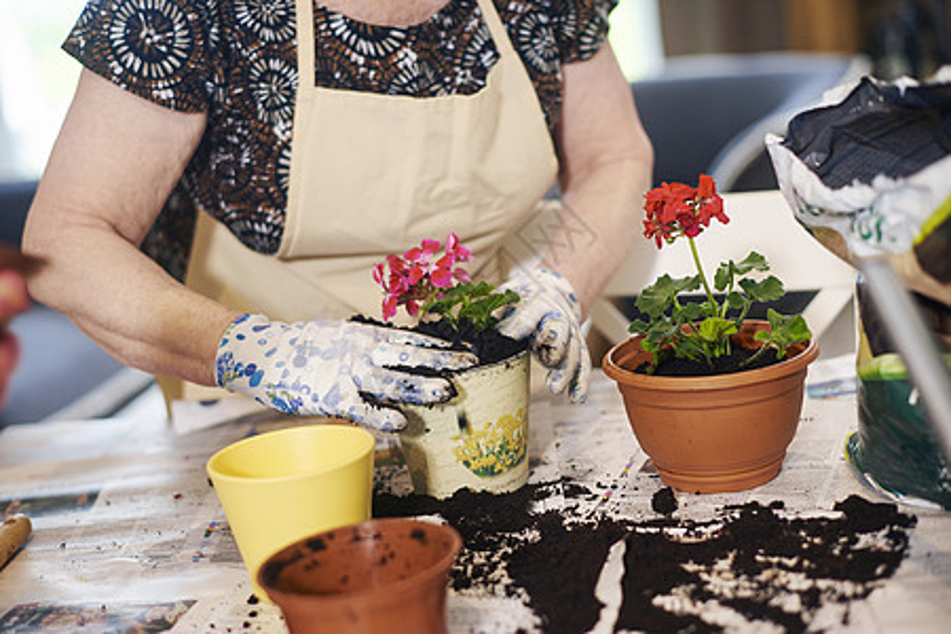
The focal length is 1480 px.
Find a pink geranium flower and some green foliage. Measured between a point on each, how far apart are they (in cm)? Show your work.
Pink geranium flower: at (421, 275), depth ≈ 117.0 cm
Green foliage: at (711, 313), depth ≈ 120.0 cm
Difference in the image plane ≈ 23.6 cm
Depth difference = 120.0 - 117.0 = 3.0 cm
Distance = sqrt(difference in the image plane^2 + depth difference^2) = sqrt(23.6^2 + 3.0^2) = 23.8 cm
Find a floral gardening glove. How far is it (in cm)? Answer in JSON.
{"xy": [334, 368], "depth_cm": 117.2}
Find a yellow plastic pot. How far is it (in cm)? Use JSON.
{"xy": [292, 487], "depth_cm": 102.2}
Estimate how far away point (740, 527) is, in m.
1.07
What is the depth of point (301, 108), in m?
1.41
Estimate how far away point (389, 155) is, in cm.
144.5
